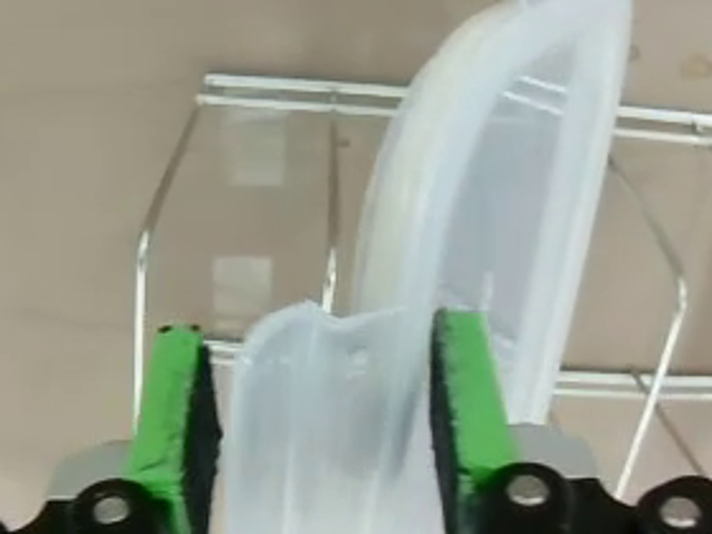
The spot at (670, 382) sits 31 centimetres from the camera.
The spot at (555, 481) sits 11 centimetres from the camera.
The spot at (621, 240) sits 29 centimetres from the camera.
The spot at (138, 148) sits 27 centimetres from the camera.
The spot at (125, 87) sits 26 centimetres from the camera.
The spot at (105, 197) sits 28 centimetres from the camera.
